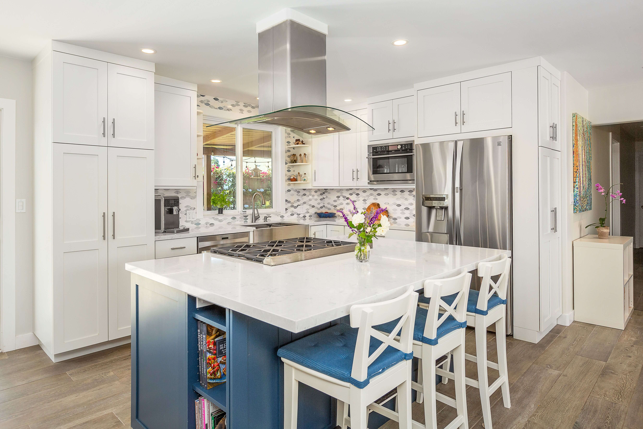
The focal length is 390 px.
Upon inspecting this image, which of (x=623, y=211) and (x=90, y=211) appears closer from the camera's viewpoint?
(x=90, y=211)

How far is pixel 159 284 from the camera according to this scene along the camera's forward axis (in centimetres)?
191

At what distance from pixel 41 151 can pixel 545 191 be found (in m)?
4.35

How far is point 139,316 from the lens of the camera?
6.88ft

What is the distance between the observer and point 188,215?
445cm

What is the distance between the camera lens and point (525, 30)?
279 centimetres

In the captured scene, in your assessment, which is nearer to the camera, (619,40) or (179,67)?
(619,40)

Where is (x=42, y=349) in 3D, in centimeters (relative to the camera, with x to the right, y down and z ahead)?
(-240, 116, 333)

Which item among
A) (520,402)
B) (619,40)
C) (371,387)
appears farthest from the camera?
(619,40)

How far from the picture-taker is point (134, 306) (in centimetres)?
214

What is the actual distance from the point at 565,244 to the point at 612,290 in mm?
596

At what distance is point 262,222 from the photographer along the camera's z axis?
509cm

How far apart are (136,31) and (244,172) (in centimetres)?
246

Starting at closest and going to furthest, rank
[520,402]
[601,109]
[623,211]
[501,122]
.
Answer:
[520,402] < [501,122] < [601,109] < [623,211]

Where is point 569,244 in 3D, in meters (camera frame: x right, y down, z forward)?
(2.54, 0.31, 3.97)

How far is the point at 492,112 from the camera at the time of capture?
3.60 metres

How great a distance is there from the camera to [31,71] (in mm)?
3412

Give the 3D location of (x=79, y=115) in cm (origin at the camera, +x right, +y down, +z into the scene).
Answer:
(-191, -78, 305)

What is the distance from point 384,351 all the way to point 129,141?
2.84 meters

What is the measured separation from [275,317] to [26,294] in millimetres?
3279

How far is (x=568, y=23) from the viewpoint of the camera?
267 cm

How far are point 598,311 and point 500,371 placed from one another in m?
2.27

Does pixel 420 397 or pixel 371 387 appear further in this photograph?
pixel 420 397
